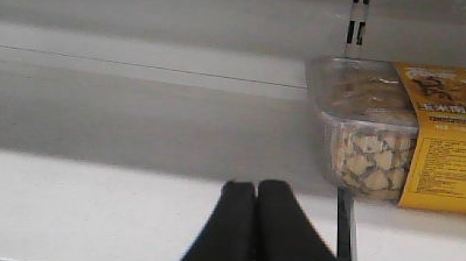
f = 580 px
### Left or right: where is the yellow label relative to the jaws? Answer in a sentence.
The yellow label lies to the gripper's right.

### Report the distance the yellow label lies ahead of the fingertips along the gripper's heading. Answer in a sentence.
To be level with the yellow label, the gripper must still advance 30.4 cm.

